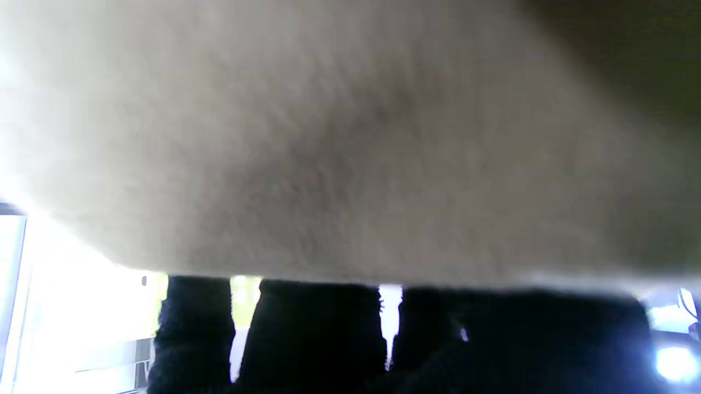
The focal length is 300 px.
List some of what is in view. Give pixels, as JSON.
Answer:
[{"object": "pillowcase", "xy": [350, 136]}]

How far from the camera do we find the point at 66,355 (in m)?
0.371

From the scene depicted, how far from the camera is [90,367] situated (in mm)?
377

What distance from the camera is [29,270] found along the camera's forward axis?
37.7 centimetres

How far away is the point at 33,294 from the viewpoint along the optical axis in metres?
0.375

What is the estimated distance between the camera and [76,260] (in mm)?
408

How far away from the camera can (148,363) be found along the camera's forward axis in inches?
15.98

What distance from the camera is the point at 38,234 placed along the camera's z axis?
38.6 centimetres
